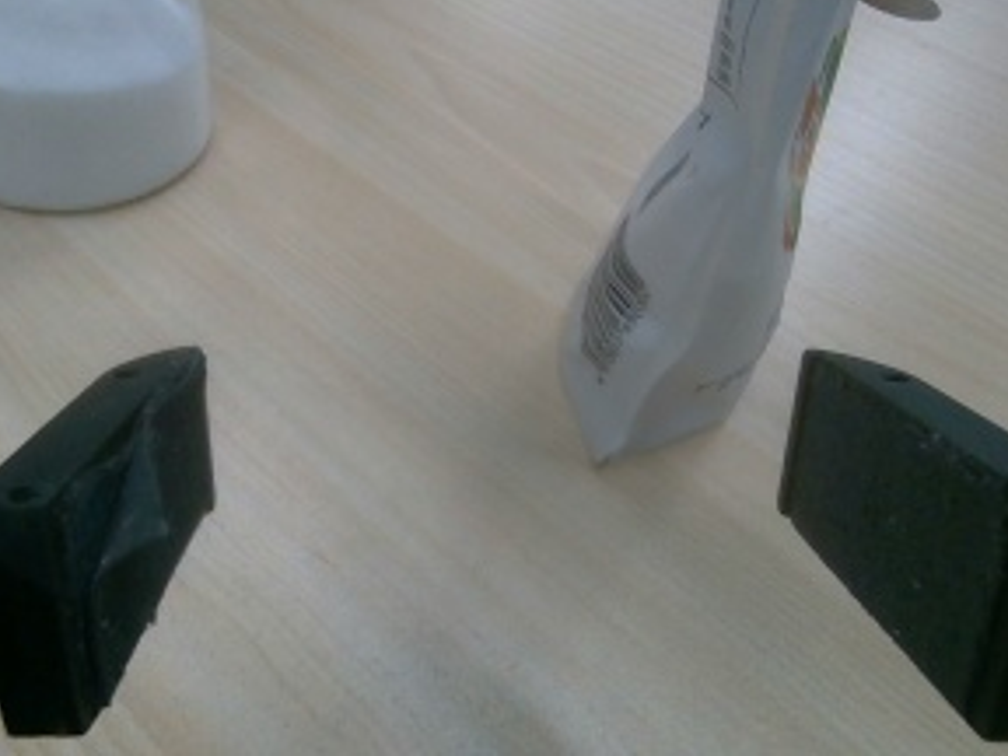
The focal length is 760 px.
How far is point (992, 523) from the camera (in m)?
0.069
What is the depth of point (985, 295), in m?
0.236
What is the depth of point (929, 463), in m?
0.076
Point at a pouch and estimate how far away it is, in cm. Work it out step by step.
Position in the image: (708, 250)
Endpoints: (654, 155), (799, 217)
Apparent span = √((799 - 654)² + (217 - 155)²) = 158 px
Real span ≈ 3.0 cm
Depth = focal length · real span / apparent span = 760 · 3.0 / 158 = 14.4 cm
